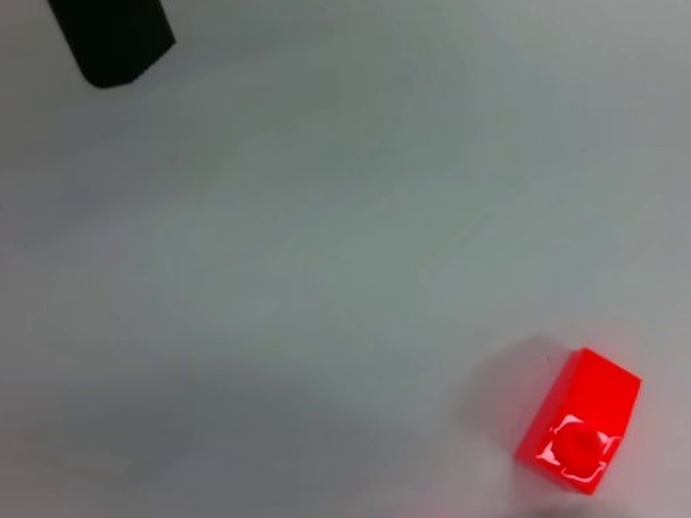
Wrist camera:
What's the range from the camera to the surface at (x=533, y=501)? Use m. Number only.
0.197
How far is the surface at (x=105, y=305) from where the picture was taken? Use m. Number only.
0.205
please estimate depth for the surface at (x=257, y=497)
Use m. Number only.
0.196
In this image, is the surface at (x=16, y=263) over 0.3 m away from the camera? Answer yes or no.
No.
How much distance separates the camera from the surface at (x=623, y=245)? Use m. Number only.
0.210
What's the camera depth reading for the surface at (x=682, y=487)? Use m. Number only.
0.198
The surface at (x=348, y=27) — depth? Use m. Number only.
0.221
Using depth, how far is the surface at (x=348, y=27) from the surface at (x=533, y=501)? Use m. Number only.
0.130
